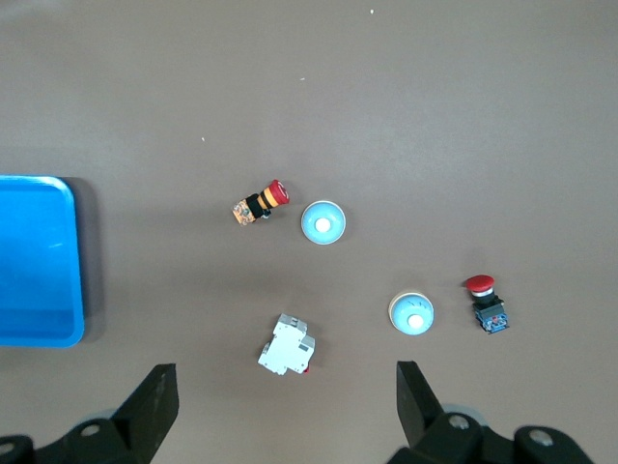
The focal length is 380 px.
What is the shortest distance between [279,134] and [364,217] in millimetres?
171

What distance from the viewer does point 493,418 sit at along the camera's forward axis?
57.9 cm

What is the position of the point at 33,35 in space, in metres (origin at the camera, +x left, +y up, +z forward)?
(0.402, 0.287, 0.537)

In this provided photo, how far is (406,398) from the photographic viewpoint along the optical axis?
0.443 ft

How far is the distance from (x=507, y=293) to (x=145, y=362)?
0.575 meters

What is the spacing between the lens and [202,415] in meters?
0.610

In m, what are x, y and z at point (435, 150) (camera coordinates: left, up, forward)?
(-0.176, 0.117, 0.525)

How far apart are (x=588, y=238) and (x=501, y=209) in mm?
131

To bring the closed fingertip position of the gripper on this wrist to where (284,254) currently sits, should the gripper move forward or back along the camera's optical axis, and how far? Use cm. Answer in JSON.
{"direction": "forward", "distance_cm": 39.8}

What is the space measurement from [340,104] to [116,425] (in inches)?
19.20

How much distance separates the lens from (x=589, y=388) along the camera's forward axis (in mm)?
562

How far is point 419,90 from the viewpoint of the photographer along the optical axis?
51.5 cm

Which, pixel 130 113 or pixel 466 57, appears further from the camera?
pixel 130 113

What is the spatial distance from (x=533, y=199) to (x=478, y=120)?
13.8 cm

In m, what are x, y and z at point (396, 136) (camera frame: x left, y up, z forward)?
(-0.120, 0.136, 0.526)

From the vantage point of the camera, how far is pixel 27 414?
0.630 m

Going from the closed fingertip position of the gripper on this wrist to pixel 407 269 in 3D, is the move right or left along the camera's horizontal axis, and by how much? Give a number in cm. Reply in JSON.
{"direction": "right", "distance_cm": 15.4}

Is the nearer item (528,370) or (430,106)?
(430,106)

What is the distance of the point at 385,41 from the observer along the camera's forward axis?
0.508 m

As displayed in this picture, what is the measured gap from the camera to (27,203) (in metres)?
0.569

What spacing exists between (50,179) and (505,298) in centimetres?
68.4

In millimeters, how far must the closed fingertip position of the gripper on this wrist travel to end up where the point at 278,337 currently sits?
395

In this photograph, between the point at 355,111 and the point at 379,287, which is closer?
the point at 355,111

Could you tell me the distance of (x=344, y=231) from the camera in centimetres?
55.2

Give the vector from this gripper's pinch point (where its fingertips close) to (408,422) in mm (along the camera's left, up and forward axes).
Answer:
(-45, -7, -33)
